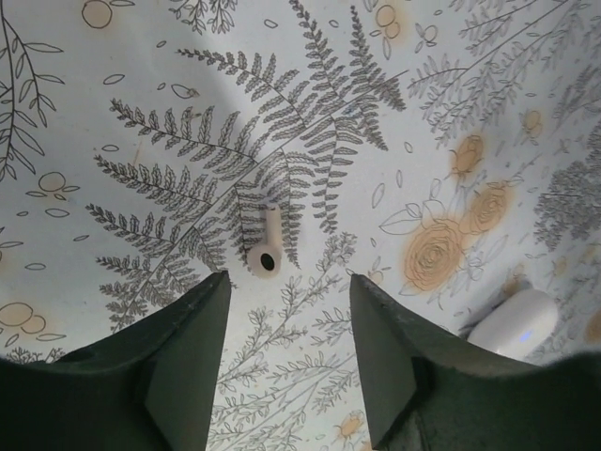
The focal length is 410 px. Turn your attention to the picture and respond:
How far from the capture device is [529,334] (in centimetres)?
25.0

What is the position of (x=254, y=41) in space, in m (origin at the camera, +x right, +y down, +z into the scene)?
(-0.016, -0.066, 0.146)

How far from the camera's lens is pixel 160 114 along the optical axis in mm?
141

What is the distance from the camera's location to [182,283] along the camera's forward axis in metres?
0.168

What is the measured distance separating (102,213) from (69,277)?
0.092 ft

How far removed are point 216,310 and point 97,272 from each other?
0.075 m

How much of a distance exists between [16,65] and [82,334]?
99mm

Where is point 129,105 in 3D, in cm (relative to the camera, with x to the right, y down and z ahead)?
(-5.8, -4.1, 13.6)

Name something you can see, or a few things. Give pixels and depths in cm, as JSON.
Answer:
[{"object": "single white earbud", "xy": [267, 246], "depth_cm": 17.8}]

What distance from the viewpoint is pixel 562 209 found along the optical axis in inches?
10.18

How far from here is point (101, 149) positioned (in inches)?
5.41

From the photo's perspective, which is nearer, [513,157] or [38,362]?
[38,362]

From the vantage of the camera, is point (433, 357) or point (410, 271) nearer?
point (433, 357)

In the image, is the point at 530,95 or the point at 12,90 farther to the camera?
the point at 530,95

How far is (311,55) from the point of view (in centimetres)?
15.6

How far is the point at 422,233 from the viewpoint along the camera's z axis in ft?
0.702

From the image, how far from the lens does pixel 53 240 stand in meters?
0.141

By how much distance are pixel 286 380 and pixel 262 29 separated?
16.7 cm
